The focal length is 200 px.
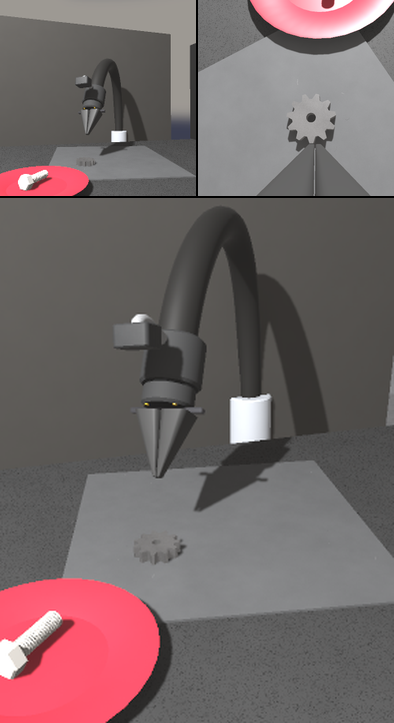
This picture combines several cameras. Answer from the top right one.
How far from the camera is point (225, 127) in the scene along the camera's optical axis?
0.227 meters

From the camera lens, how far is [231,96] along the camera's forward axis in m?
0.235

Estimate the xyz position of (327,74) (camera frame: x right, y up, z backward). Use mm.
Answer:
(36, 27, -220)

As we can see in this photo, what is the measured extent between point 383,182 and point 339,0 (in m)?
0.208

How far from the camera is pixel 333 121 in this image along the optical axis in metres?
0.207

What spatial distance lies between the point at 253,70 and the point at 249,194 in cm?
13.3

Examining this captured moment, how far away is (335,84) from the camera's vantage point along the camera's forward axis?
216mm

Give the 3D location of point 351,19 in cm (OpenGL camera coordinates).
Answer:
(6.3, 8.8, -21.7)

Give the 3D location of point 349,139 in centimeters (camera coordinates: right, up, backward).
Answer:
(5.5, -4.3, -20.0)

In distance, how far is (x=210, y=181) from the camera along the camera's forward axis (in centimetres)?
21.6

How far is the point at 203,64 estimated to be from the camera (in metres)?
0.254

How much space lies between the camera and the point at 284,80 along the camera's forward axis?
0.746 ft

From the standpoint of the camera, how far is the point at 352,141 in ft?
0.653

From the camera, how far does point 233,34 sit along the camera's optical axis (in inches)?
10.11
